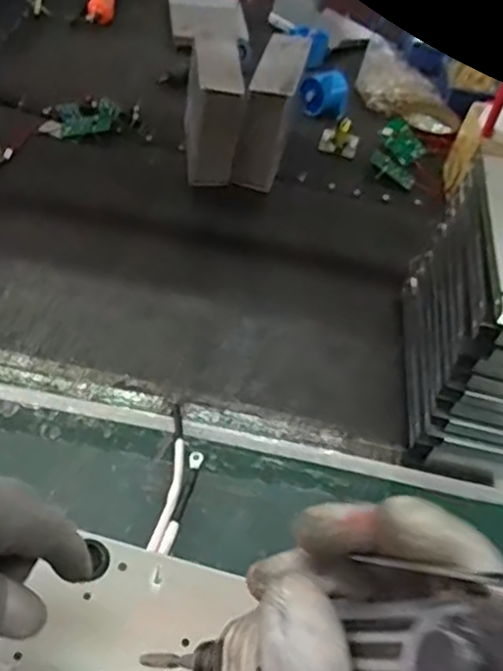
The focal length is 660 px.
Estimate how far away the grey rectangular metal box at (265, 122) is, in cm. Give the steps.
Edge pixels: (287, 35), (251, 189)
Actual size ≈ 23.0 cm
Size in the image = √((287 - 251)² + (189 - 35)²) = 158 px
Depth = focal length · actual size / size in the image = 660 · 23.0 / 158 = 96.1 cm
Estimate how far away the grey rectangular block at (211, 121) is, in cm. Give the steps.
Edge pixels: (222, 39), (206, 186)
Actual size ≈ 21.3 cm
Size in the image = √((222 - 206)² + (186 - 39)²) = 148 px
Depth = focal length · actual size / size in the image = 660 · 21.3 / 148 = 95.0 cm
